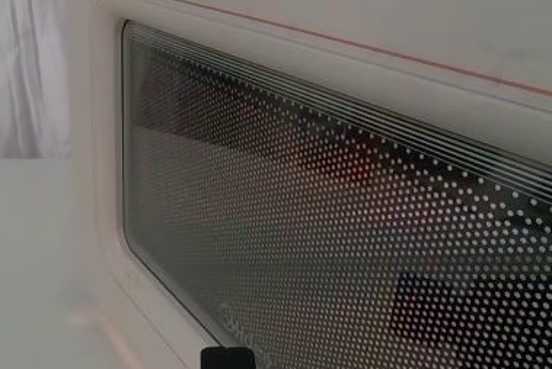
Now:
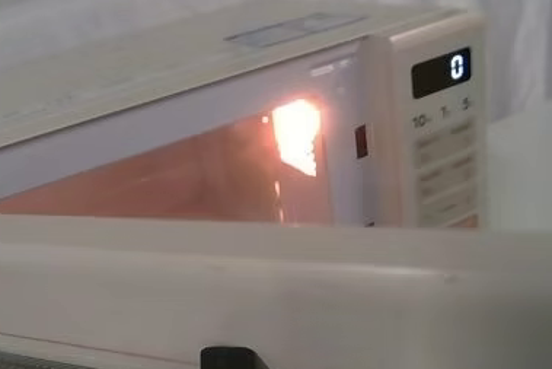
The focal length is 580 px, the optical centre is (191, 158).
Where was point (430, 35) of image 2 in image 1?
out of view
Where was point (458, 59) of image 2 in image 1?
out of view
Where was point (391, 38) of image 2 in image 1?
out of view
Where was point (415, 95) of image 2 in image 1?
out of view
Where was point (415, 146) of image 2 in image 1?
out of view
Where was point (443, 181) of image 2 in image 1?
out of view
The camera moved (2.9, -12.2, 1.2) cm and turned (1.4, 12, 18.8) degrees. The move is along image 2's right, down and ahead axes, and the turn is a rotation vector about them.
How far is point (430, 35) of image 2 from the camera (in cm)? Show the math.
Match in image 1: out of view, so can't triangulate
Depth by eye ≈ 37.4 cm
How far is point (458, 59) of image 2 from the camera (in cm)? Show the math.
Match in image 1: out of view, so can't triangulate
Depth by eye ≈ 38.7 cm
